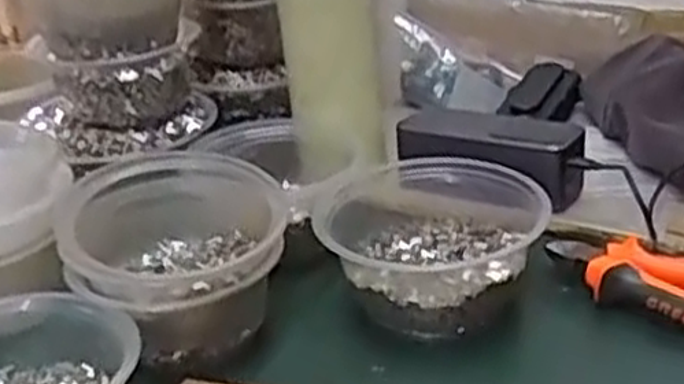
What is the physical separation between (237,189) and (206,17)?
0.779ft

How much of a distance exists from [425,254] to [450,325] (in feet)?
0.251

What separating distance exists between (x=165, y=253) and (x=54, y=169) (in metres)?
0.083

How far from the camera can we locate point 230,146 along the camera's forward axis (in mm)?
681

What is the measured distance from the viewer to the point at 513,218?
25.96 inches

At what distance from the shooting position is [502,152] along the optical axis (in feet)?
2.138

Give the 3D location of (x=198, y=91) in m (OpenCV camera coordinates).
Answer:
(-0.104, -0.073, 0.749)

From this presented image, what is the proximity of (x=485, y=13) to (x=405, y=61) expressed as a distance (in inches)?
3.16

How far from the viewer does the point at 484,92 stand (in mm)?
814

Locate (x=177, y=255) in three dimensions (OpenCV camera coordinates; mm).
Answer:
(-94, 38, 582)

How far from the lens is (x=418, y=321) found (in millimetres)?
541

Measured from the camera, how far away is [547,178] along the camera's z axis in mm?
647

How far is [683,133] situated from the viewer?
26.47 inches

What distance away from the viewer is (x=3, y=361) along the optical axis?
0.519 meters

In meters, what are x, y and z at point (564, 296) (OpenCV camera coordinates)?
(0.136, 0.064, 0.576)

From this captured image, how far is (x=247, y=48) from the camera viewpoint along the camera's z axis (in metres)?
0.770

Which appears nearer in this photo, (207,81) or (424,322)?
(424,322)

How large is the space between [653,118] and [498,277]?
21.9cm

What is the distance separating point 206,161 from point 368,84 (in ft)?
0.641
